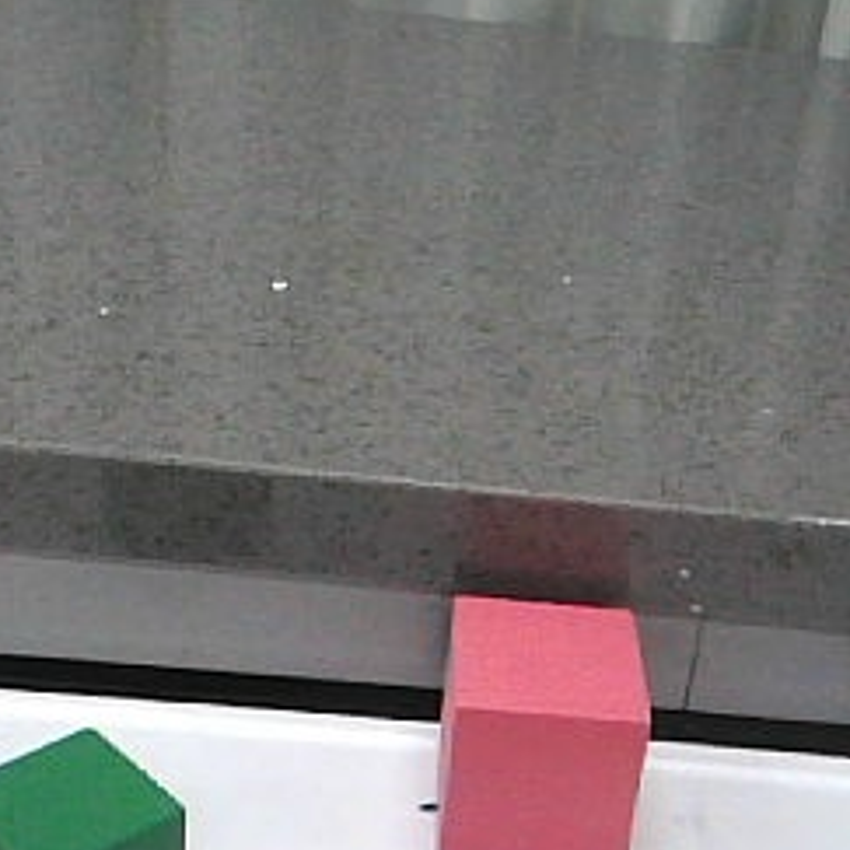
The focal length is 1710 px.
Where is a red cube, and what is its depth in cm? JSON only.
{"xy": [543, 729], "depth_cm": 50.9}
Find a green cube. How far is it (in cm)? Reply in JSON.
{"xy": [68, 834], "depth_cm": 46.0}
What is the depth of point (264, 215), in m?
0.760
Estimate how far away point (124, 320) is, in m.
0.647
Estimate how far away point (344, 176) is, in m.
0.819
